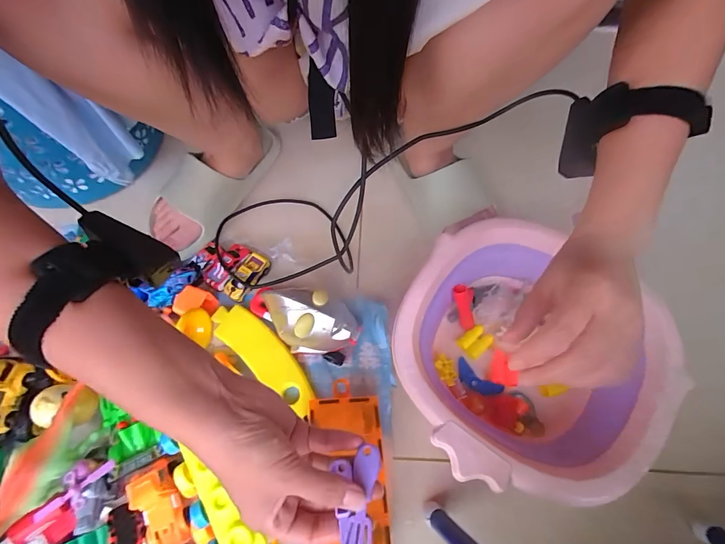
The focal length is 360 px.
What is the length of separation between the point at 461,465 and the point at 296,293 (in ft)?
0.78

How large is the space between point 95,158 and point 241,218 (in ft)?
0.62

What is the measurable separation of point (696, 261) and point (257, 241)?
3.630ft

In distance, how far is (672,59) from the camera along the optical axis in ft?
0.86

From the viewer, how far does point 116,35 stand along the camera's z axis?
0.21 metres

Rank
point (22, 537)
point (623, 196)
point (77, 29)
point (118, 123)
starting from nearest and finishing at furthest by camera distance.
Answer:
1. point (77, 29)
2. point (623, 196)
3. point (22, 537)
4. point (118, 123)

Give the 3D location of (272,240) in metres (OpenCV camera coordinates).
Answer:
(-0.131, -0.046, 0.527)

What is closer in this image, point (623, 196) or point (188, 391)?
point (188, 391)

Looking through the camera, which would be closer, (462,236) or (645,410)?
(645,410)

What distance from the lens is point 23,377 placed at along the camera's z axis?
1.313ft

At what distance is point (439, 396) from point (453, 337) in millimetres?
120

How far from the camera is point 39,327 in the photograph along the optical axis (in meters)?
0.21

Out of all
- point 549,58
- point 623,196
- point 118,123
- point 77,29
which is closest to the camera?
point 77,29

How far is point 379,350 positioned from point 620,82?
34.8 cm

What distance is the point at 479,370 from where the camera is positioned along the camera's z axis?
439 millimetres

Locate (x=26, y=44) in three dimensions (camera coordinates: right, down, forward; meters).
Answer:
(-0.196, -0.133, 0.211)

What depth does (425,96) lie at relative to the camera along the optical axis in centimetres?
28.7

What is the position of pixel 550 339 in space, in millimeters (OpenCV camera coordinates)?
(121, 43, 231)

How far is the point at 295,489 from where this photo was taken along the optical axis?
0.23m

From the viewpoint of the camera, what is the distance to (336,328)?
397 millimetres

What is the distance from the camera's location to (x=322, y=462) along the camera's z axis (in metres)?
0.28

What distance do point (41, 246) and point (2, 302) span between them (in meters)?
0.04

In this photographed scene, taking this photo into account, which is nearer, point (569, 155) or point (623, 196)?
point (623, 196)
